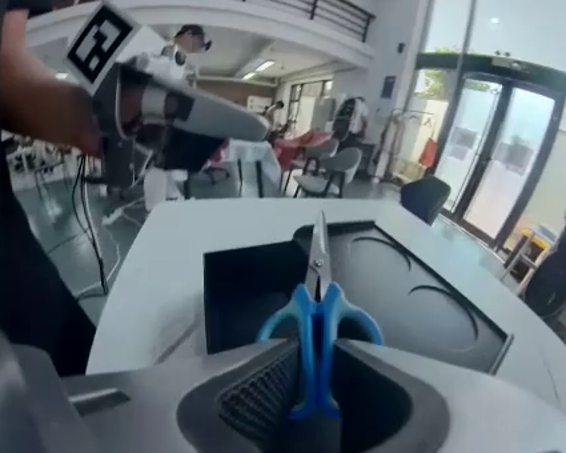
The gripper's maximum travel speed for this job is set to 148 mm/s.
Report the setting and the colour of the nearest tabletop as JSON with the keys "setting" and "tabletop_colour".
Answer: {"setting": "indoor room", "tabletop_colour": "white"}
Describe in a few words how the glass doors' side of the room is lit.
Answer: Brightly, by daylight
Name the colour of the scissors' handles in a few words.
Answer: Blue
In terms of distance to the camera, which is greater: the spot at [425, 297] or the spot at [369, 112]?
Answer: The spot at [369, 112]
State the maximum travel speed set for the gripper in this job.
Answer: 148 mm/s
